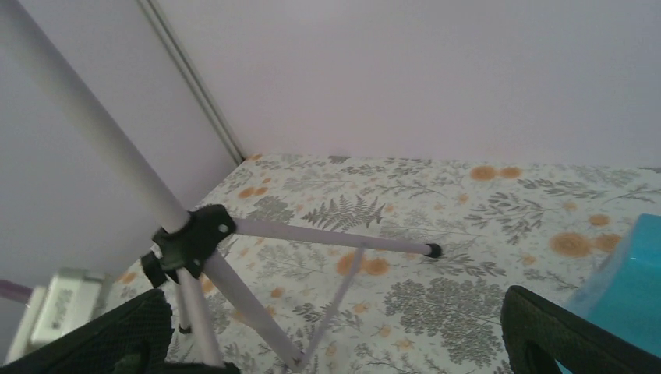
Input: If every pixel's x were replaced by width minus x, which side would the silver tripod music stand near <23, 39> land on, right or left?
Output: right
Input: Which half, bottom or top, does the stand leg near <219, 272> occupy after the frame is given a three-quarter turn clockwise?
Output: bottom
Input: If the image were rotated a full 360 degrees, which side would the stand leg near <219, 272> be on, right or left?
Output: left
